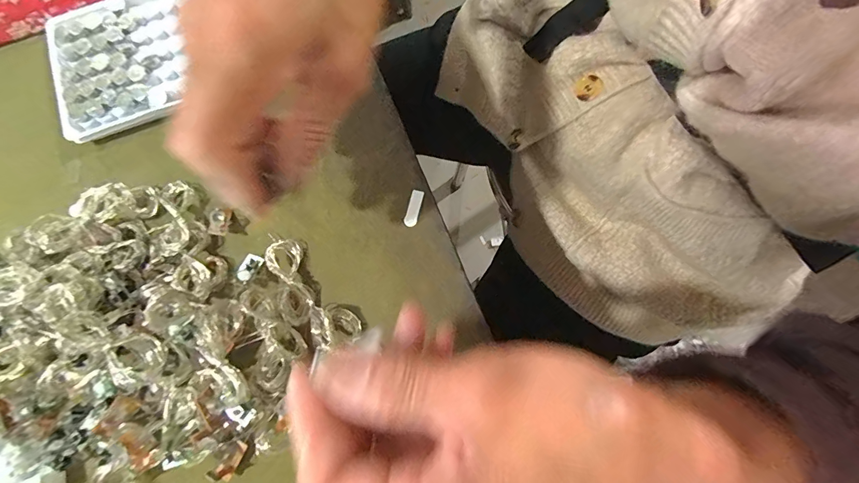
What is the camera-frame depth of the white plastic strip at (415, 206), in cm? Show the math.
Opposite edges: (419, 190), (408, 227)
Physical size across the view ≈ 2.4 cm
Apparent size = √((419 - 408)² + (227 - 190)²) = 39 px
Focal length ≈ 400 px
Distance from the camera = focal length × physical size / apparent size = 400 × 2.4 / 39 = 24.6 cm
